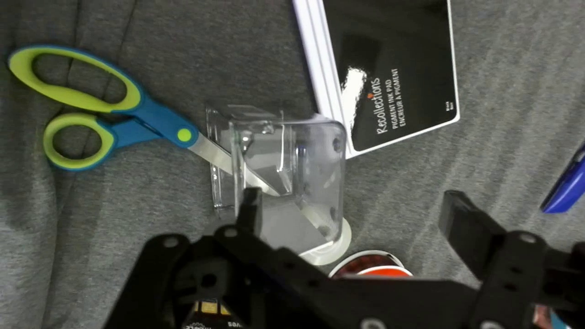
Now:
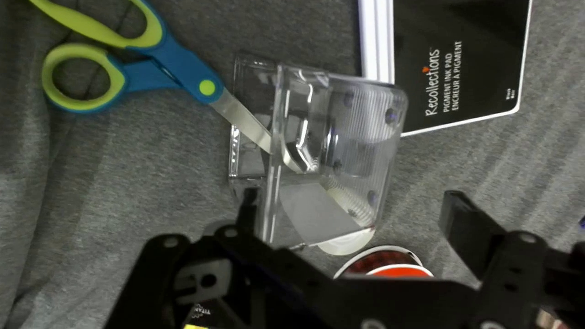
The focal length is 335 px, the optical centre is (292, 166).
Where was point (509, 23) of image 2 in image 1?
[437, 47]
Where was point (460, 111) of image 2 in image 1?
[407, 126]
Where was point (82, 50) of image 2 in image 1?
[75, 118]
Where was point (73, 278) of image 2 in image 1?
[89, 313]
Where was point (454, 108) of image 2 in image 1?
[402, 124]
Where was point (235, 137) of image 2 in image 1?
[215, 172]
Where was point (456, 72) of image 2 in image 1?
[397, 94]
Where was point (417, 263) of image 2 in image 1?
[396, 263]
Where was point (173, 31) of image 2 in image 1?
[150, 92]
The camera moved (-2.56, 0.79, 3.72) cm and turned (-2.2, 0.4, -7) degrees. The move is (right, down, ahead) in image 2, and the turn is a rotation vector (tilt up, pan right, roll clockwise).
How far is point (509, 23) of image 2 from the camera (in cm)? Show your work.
Same point in image 1: (437, 47)
Lens distortion: small
Without the rotation = (437, 47) rotated by (2.2, -0.4, 7) degrees = (450, 51)
Disparity in x = 450 - 509 = -59 px
Pixels from centre = 450 - 292 = 158 px
Depth = (focal length * move right - pixels from centre * move ahead) / disparity = (335 * (-2.56) - 158 * 3.72) / (-59) = (-857.6 - 587.76) / (-59) = -1445.36 / (-59) = 24.5 cm
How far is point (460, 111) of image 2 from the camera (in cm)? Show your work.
Same point in image 1: (407, 126)
Lens distortion: small
Without the rotation = (407, 126) rotated by (2.2, -0.4, 7) degrees = (410, 127)
Disparity in x = 410 - 460 = -50 px
Pixels from centre = 410 - 292 = 118 px
Depth = (focal length * move right - pixels from centre * move ahead) / disparity = (335 * (-2.56) - 118 * 3.72) / (-50) = (-857.6 - 438.96) / (-50) = -1296.56 / (-50) = 25.9 cm
